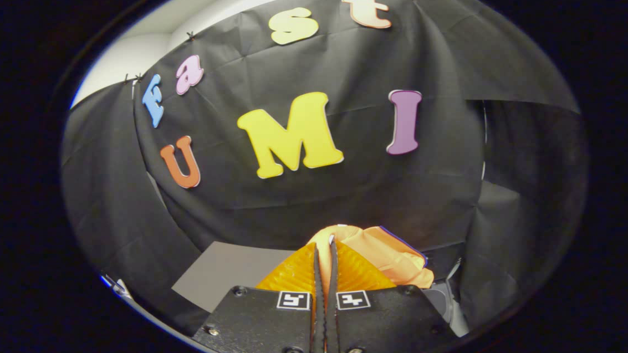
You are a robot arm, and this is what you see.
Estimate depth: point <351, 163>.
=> 26 inches from the camera.
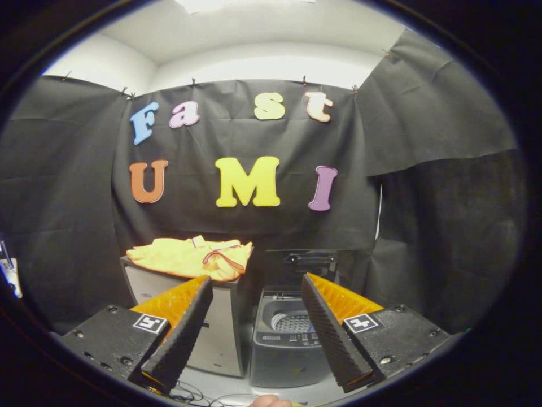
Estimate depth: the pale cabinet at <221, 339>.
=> 16 inches from the camera.
